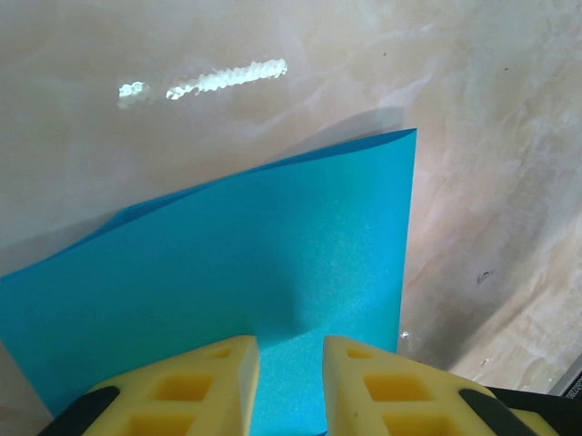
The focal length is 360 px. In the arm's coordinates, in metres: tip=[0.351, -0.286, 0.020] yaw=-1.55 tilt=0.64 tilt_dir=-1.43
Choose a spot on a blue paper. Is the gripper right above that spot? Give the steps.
Blue paper: at (282, 252)
Spot straight below the gripper: (281, 344)
Gap right in the picture ~ 0.000 m
Gap up in the picture ~ 0.029 m
Picture right, in the arm's axes = (cos(yaw), sin(yaw)) = (cos(-1.55), sin(-1.55)) = (0.021, -1.000)
Picture up, in the arm's axes = (-sin(yaw), cos(yaw)) = (1.000, 0.021)
Move = gap right * picture right + gap up * picture up = 0.000 * (0.021, -1.000) + 0.029 * (1.000, 0.021) = (0.029, 0.001) m
New position = tip + move = (0.351, -0.286) + (0.029, 0.001) = (0.380, -0.285) m
Distance to move = sqrt(0.029**2 + 0.001**2) = 0.029 m
Lined up (within 0.02 m)? 0.029 >= 0.02, so no
